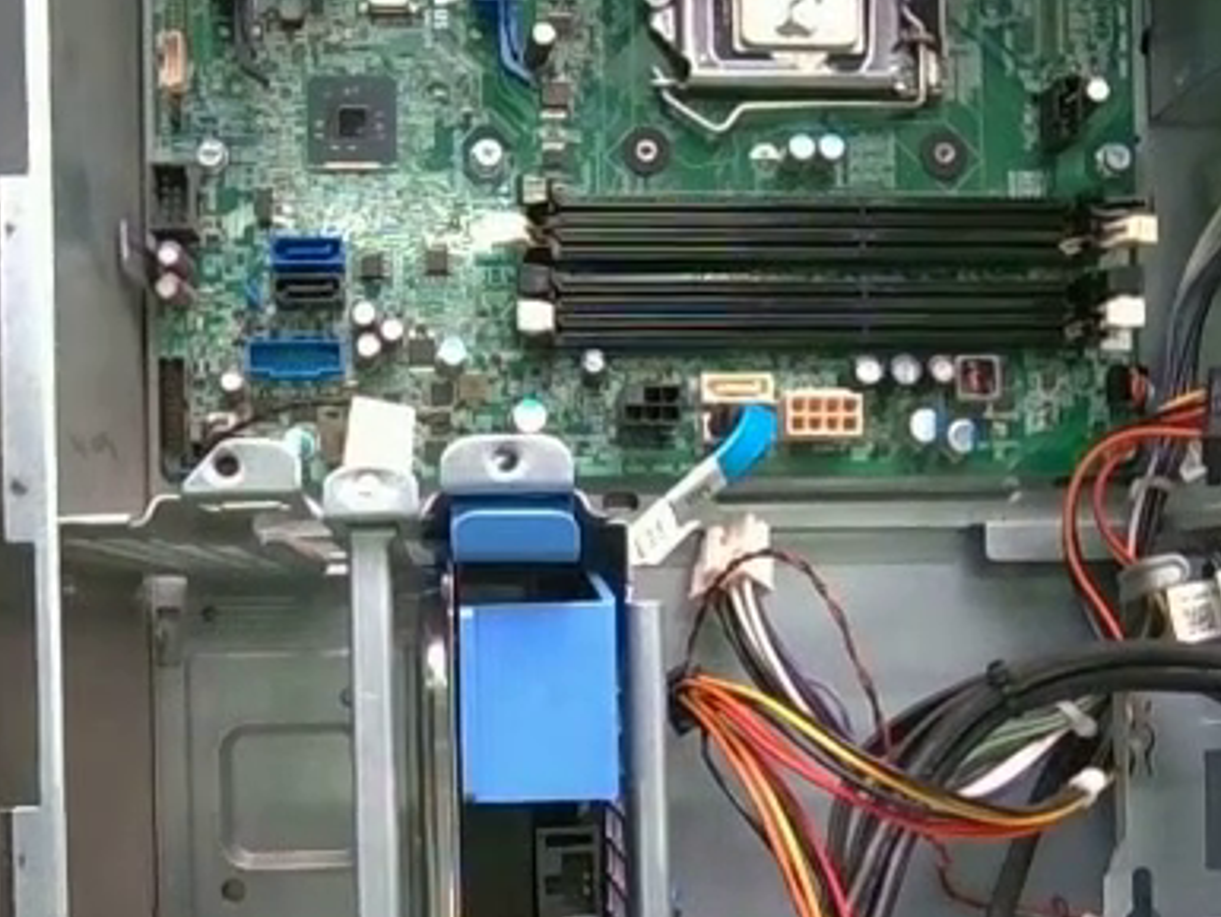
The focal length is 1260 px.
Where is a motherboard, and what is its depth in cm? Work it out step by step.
Position in the image: (591, 147)
Edge pixels: (150, 166), (1133, 166)
Apparent span = 1133 − 150 = 983 px
True span ≈ 24.6 cm
Depth = focal length × true span ÷ apparent span = 1260 × 24.6 ÷ 983 = 31.5 cm
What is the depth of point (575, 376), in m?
0.31
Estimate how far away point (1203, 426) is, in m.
0.28
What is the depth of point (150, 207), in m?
0.30
